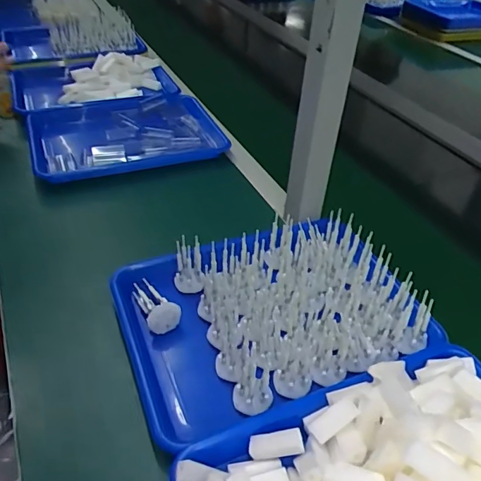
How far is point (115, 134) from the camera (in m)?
0.835
